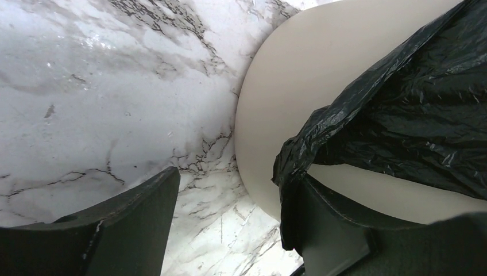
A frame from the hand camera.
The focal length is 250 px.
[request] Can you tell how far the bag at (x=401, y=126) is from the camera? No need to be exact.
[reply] 12 cm
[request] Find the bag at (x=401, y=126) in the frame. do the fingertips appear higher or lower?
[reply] lower
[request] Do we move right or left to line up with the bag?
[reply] right
